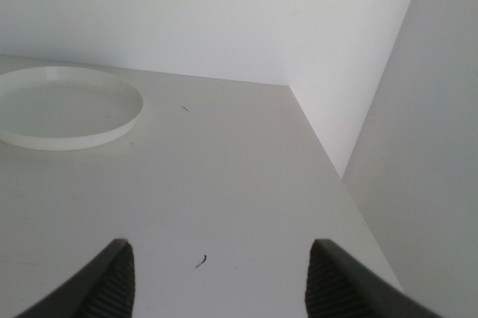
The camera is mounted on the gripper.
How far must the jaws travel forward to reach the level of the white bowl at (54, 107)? The white bowl at (54, 107): 374 mm.
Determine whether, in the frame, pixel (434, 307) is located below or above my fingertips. In the frame, pixel (434, 307) is below the fingertips.
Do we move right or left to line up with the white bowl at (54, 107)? Left.
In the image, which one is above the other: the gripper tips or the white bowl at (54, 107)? The white bowl at (54, 107) appears above the gripper tips in the image.
